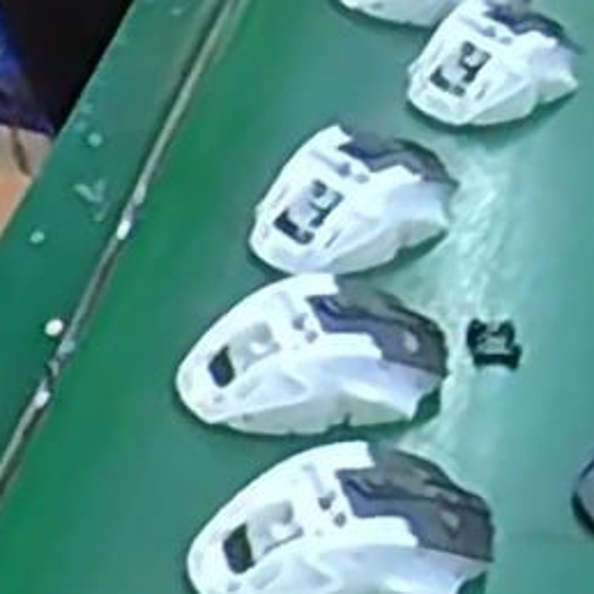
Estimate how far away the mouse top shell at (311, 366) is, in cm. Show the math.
Endpoints: (176, 369), (447, 350)
True size ≈ 11.4 cm
Apparent size = sqrt((447 - 176)^2 + (369 - 350)^2) = 272 px
Focal length ≈ 1710 px
Distance = focal length * true size / apparent size = 1710 * 11.4 / 272 = 71.7 cm
